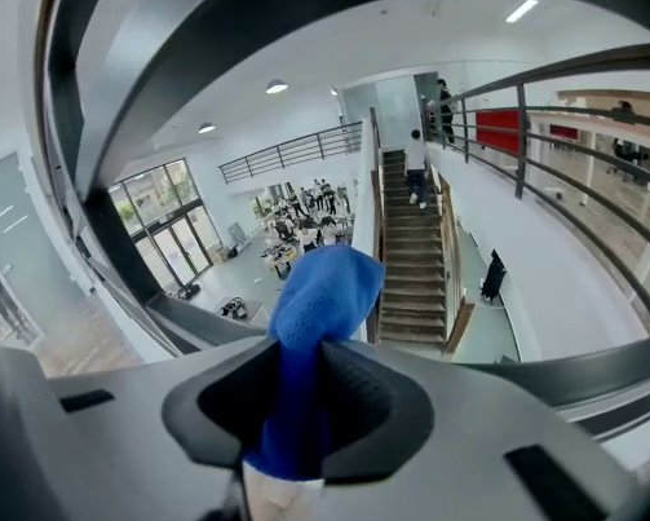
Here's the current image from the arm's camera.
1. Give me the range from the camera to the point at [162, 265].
Around 5384 mm.
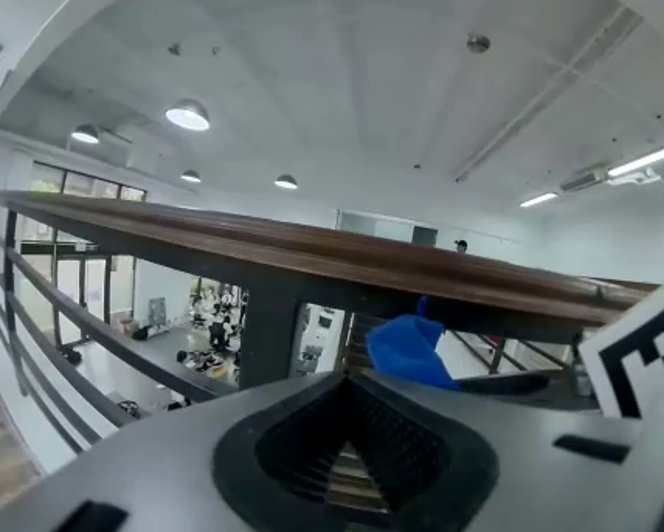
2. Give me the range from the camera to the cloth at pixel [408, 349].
Around 203 mm.
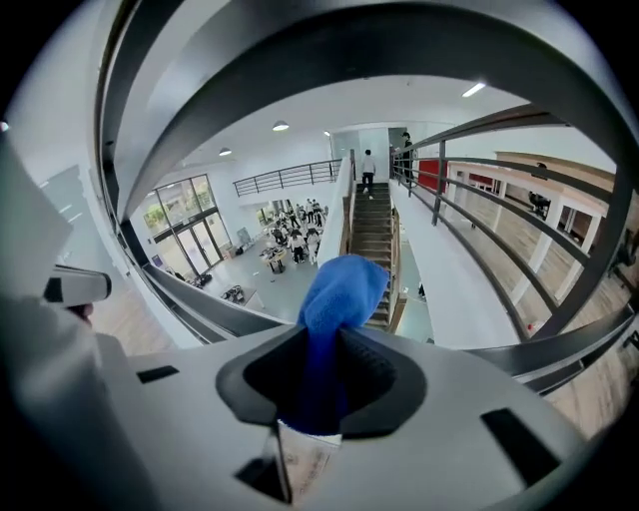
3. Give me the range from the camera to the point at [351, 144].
Around 6102 mm.
